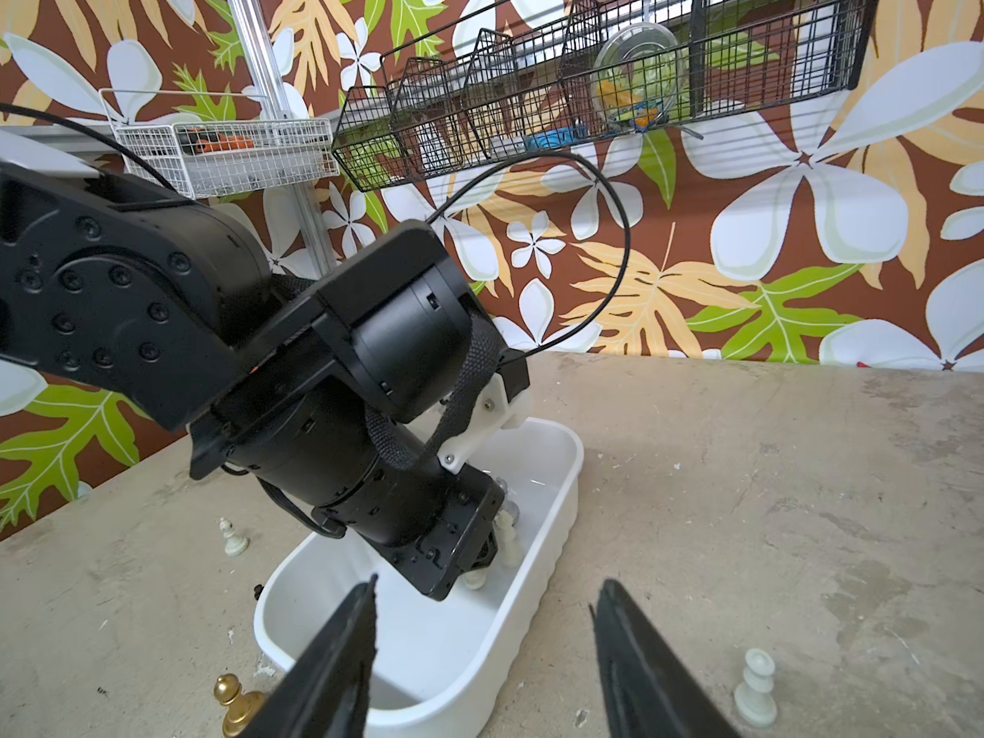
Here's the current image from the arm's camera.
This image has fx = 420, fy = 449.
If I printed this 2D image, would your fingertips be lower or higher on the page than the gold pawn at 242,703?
higher

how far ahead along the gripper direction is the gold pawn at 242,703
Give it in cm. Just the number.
8.1

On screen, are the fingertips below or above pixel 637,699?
above

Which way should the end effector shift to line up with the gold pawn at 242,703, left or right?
left

